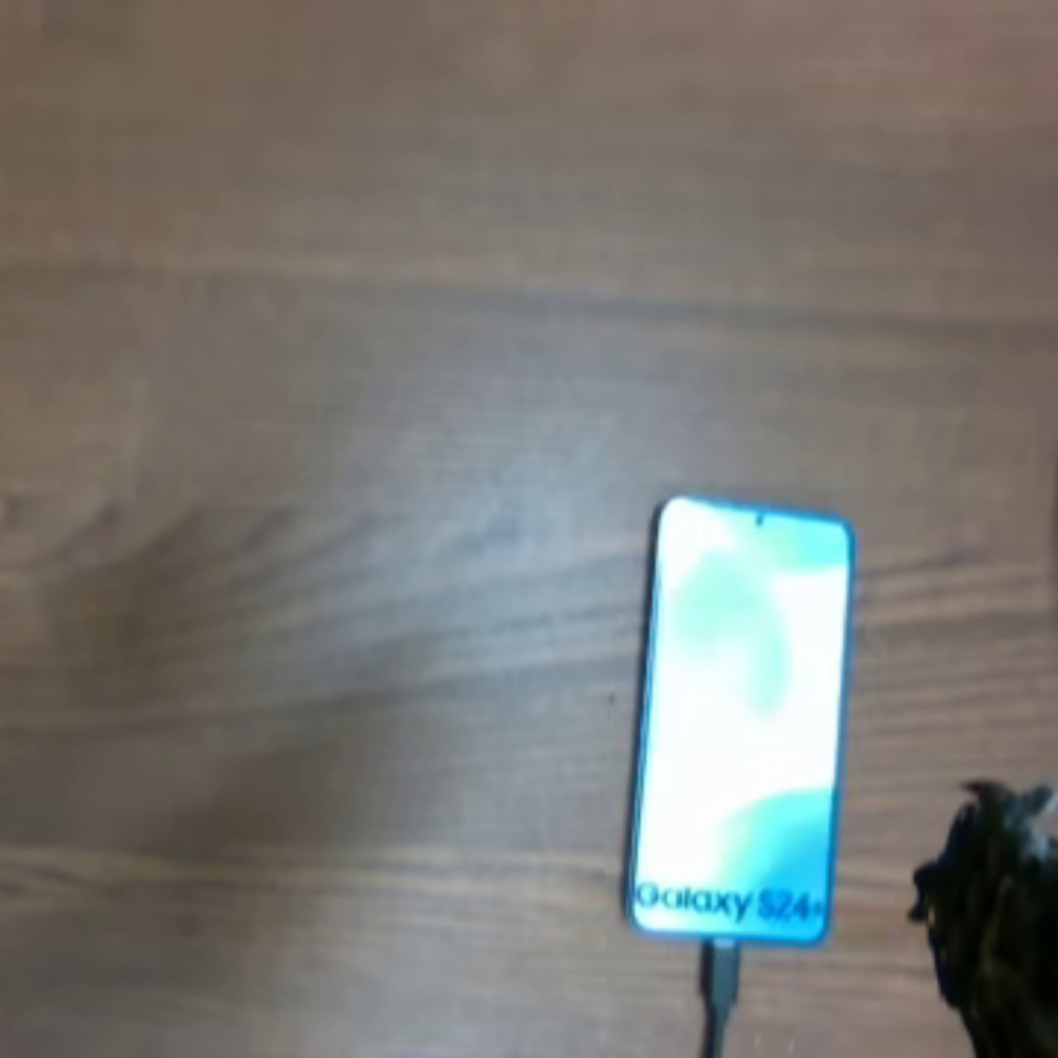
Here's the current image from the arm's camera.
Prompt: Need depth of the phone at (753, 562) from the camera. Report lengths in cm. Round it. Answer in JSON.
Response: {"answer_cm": 36}

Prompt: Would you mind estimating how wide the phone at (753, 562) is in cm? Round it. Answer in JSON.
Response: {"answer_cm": 8}

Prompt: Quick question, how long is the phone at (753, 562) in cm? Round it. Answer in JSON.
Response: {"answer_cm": 16}

